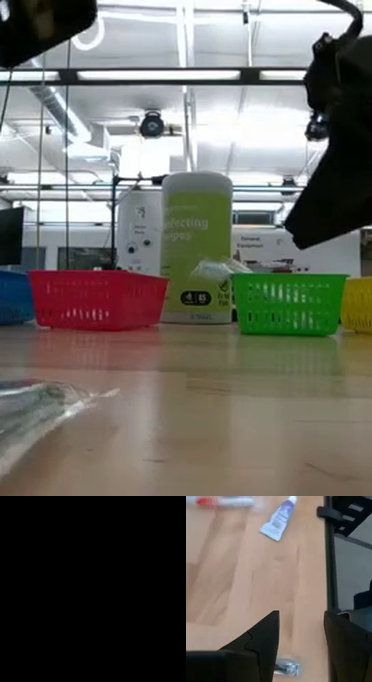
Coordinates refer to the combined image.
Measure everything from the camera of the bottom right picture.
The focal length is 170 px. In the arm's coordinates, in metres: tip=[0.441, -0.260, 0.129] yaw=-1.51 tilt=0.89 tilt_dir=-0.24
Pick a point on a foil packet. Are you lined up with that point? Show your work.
Foil packet: pixel (286, 666)
Going straight down, the gripper lands at: (262, 648)
Offset right in the image ≈ 0.030 m
Offset up in the image ≈ -0.022 m
Image right, in the arm's axes = (cos(yaw), sin(yaw)) = (cos(-1.51), sin(-1.51)) = (0.061, -0.998)
Image up, in the arm's axes = (-sin(yaw), cos(yaw)) = (0.998, 0.061)
Move = offset right × image right + offset up × image up = 0.030 × (0.061, -0.998) + (-0.022) × (0.998, 0.061) = (-0.020, -0.031) m
Target = tip + move = (0.441, -0.260) + (-0.020, -0.031) = (0.421, -0.291) m
Length of the move = √((-0.020)² + (-0.031)²) = 0.037 m
Lined up (within 0.02 m)? 0.037 ≥ 0.02, so no
